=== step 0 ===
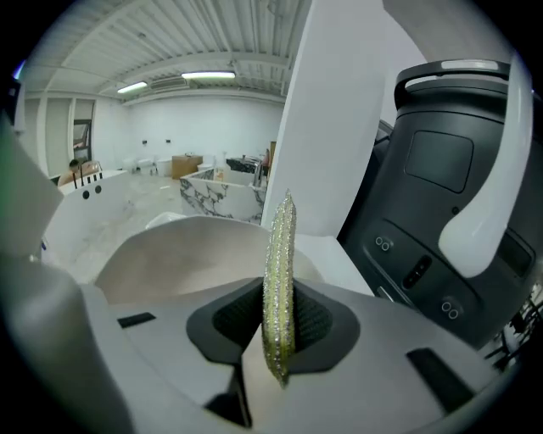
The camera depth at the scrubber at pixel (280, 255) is 0.087 m.
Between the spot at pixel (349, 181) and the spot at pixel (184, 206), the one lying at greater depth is the spot at pixel (184, 206).
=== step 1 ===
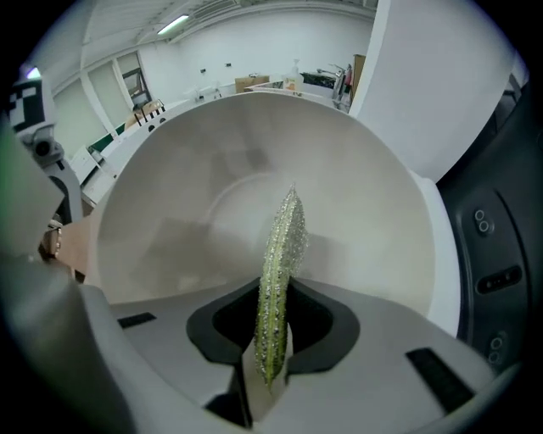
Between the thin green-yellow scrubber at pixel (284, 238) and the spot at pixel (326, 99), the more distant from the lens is the spot at pixel (326, 99).
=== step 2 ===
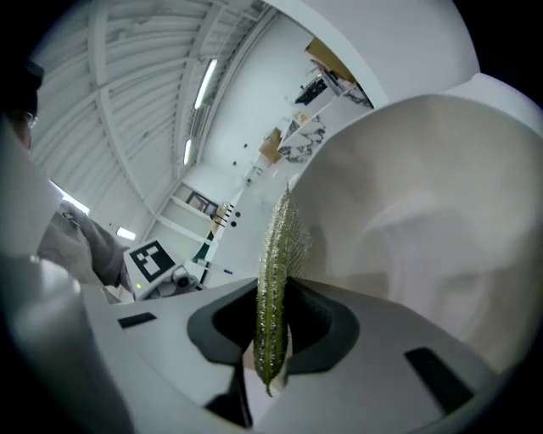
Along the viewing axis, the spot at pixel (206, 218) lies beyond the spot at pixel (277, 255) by 4.772 m.
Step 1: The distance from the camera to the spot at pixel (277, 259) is 0.085 m.
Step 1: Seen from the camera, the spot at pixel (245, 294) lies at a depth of 0.074 m.
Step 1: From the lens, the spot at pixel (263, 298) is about 0.073 m away.
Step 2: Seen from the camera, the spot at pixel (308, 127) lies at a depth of 0.490 m.
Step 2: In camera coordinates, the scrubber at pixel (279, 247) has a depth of 0.087 m.
